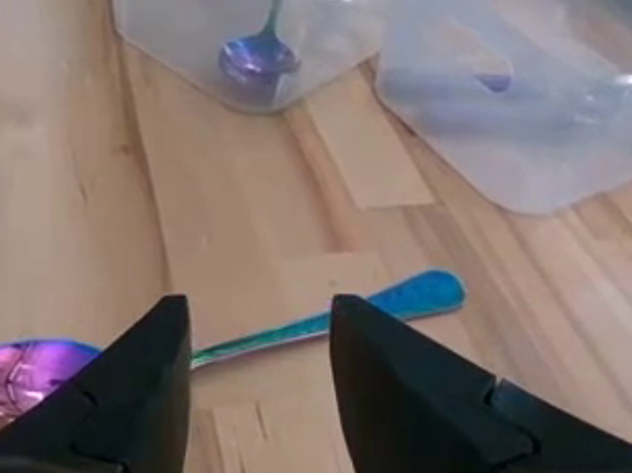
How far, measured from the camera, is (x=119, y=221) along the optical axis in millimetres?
289

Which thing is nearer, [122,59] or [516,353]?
[516,353]

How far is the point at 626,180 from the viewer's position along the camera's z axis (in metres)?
0.389

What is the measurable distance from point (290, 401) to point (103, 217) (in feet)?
0.374

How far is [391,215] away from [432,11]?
11.0cm

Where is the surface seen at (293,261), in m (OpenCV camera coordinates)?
(-0.011, 0.011, 0.297)

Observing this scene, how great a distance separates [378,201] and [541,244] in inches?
3.07

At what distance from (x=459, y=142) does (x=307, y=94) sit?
0.086 m

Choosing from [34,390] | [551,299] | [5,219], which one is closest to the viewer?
[34,390]

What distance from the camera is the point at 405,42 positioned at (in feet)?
1.216

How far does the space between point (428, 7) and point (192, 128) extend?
0.443 feet

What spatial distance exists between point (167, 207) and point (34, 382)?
116mm

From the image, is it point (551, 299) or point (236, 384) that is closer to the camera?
point (236, 384)

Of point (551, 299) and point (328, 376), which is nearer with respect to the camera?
point (328, 376)

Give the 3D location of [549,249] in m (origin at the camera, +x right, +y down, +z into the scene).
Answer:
(0.108, 0.005, 0.340)

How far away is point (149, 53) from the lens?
1.229 ft

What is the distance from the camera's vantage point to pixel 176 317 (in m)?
0.094

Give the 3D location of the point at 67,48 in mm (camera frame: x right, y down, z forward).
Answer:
(-142, -108, 369)

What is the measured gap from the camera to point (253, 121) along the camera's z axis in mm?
357

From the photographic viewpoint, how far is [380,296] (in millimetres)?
292

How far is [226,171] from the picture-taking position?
0.327m

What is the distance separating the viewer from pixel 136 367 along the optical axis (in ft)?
0.251

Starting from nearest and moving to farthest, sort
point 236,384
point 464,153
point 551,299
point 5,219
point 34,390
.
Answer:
point 34,390
point 236,384
point 5,219
point 551,299
point 464,153
